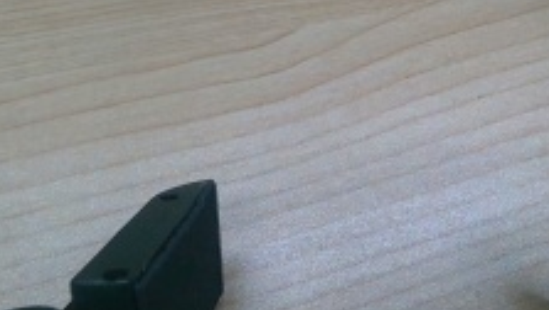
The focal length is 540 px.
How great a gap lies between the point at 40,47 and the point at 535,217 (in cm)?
13.0

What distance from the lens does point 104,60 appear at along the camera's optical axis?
145mm

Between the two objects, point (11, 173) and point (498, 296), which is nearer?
point (498, 296)

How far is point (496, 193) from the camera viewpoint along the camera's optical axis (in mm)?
118

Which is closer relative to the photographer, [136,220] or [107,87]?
[136,220]

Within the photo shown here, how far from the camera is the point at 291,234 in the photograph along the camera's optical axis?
116 mm

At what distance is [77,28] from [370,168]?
8.7 cm

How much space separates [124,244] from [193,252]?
0.011m

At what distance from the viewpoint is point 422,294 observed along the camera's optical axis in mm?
107

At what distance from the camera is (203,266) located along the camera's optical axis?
8.6 cm

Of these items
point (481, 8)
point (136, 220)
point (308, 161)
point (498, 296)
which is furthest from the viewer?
point (481, 8)

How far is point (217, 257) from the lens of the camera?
0.093 metres

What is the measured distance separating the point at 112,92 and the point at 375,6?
0.243 feet

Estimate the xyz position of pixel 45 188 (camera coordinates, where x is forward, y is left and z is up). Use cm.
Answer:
(12.5, 5.0, -0.8)

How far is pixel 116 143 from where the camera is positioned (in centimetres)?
13.1

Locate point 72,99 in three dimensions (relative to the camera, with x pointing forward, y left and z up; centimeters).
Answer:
(13.8, 4.9, 1.3)

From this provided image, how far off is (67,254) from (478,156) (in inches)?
3.71

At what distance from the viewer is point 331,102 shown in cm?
13.4

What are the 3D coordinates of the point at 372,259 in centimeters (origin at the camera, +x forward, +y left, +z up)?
(11.1, -2.1, -2.2)

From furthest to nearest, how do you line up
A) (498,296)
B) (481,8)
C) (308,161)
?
(481,8)
(308,161)
(498,296)

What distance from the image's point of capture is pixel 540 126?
0.126 m

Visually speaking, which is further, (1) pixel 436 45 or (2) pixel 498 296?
(1) pixel 436 45

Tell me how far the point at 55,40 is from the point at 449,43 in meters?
0.104
